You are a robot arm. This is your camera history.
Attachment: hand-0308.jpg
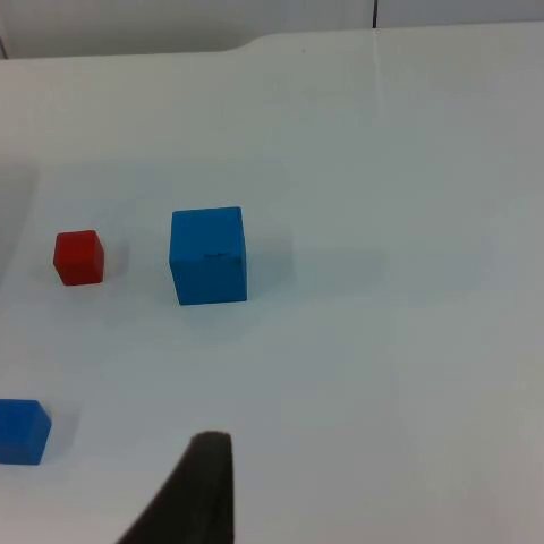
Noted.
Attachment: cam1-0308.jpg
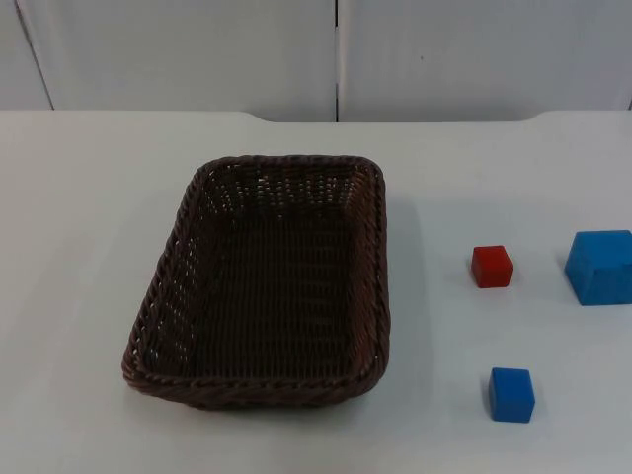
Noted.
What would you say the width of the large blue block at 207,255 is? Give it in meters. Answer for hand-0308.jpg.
0.05 metres
